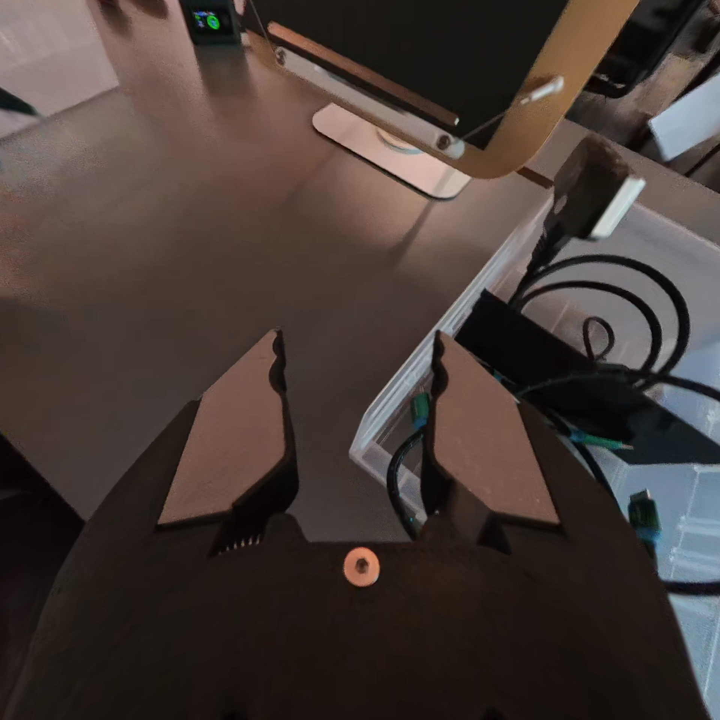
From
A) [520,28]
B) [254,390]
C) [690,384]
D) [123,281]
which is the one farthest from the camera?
[123,281]

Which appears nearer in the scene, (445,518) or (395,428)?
(445,518)

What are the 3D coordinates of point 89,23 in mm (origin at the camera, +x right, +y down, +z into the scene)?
(-314, -390, 350)

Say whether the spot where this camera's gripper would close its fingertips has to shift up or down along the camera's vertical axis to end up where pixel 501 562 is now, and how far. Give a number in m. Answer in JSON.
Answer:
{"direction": "down", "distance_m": 0.048}

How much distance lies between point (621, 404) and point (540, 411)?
59 mm

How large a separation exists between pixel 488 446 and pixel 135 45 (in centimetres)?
71.3

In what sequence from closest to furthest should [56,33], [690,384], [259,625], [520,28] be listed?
[259,625], [690,384], [520,28], [56,33]

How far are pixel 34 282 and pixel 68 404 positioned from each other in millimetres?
134

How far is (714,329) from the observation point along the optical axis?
0.265 meters

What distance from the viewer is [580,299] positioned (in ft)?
1.093

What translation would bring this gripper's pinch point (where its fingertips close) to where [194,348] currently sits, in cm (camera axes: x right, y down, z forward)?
(-14.8, 0.4, 11.9)

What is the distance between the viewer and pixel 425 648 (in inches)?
1.63

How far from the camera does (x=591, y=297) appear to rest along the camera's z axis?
0.336 meters

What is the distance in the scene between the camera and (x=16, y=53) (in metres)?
0.321

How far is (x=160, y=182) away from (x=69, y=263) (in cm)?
13.3

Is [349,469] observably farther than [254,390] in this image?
Yes

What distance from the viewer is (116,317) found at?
0.908 ft

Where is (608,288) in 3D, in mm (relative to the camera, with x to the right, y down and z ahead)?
(223, -64, 271)

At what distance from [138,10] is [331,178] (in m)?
0.478

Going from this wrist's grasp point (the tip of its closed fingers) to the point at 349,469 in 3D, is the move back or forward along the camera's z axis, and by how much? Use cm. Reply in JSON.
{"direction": "forward", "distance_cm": 9.0}

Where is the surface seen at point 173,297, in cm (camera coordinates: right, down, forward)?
(-17.9, -6.0, 29.0)

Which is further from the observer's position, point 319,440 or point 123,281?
point 123,281

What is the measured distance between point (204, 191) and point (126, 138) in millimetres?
132

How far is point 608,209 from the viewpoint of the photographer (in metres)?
0.181

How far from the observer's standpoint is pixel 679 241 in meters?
0.241

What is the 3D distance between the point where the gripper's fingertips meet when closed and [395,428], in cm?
13.2

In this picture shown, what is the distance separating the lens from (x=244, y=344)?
0.278 meters
